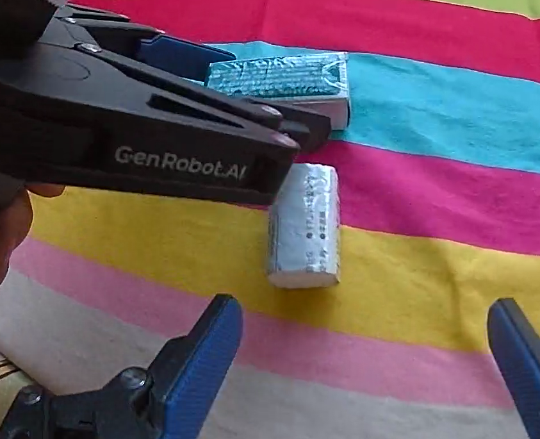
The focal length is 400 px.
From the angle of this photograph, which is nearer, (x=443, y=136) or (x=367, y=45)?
(x=443, y=136)

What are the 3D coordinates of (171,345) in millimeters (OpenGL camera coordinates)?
(-27, -32, -97)

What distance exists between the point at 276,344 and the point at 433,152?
11.2 centimetres

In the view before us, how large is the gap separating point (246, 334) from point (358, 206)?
0.240 feet

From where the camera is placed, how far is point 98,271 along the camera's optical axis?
188mm

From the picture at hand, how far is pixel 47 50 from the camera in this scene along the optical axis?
0.081m

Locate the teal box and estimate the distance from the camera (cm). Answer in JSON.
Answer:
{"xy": [284, 81], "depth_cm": 17.2}

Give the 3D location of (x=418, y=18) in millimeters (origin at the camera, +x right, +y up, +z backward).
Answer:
(89, 128, -213)

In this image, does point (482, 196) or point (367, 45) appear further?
point (367, 45)

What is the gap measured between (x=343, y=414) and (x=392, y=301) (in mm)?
50

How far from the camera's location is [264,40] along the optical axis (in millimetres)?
228

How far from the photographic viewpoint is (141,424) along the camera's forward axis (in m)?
0.071

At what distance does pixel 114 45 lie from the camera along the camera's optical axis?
147 mm

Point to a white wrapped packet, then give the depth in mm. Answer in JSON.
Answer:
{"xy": [306, 228], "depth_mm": 143}

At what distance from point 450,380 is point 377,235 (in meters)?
0.068

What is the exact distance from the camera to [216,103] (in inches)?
4.31

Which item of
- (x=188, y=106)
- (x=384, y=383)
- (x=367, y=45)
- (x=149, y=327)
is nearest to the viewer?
(x=188, y=106)

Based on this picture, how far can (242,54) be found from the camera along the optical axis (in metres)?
0.225

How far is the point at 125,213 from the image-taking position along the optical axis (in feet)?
0.648
